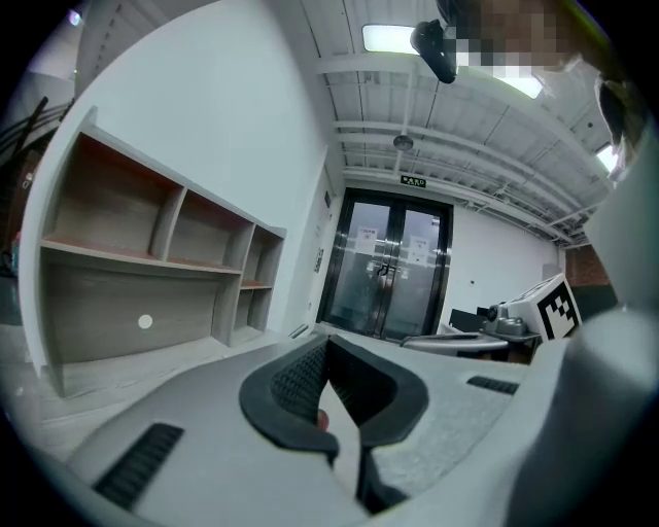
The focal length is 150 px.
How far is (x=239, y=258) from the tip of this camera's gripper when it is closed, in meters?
0.622

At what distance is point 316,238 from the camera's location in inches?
74.87

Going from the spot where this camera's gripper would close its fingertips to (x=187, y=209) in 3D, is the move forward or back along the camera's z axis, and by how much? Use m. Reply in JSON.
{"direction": "forward", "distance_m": 0.316}

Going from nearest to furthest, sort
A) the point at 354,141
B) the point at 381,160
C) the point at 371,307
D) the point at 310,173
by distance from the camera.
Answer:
1. the point at 310,173
2. the point at 354,141
3. the point at 381,160
4. the point at 371,307

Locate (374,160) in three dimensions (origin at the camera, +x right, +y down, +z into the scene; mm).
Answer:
(699, -1468, 1995)

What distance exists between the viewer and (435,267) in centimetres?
220.4

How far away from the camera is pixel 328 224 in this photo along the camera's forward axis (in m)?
2.264

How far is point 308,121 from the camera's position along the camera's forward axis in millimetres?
966

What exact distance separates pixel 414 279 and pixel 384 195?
1.479 m

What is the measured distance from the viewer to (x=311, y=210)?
1.538 m

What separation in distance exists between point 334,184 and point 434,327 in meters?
2.636

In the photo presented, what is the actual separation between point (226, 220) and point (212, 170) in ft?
0.710

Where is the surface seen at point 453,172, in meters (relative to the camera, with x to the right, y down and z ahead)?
(1.850, -1.276, 1.704)

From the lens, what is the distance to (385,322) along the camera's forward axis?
2.303m

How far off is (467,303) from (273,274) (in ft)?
9.242

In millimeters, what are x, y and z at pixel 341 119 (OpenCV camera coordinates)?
(169, -1618, 1423)

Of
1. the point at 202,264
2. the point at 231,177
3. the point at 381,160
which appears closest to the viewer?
the point at 202,264

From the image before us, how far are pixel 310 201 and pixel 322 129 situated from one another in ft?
2.412

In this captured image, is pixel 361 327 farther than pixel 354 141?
Yes

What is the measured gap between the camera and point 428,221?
2287mm

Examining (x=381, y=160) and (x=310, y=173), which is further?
(x=381, y=160)

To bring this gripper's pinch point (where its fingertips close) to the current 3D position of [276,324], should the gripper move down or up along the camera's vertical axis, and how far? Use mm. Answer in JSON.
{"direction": "down", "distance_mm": 502}

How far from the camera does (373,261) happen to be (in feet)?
7.972

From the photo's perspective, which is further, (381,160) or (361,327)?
(361,327)

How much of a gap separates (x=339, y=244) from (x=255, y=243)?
5.953 feet

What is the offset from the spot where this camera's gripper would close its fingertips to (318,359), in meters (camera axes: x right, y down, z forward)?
(-0.013, 0.011, -0.021)

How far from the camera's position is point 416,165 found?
6.090ft
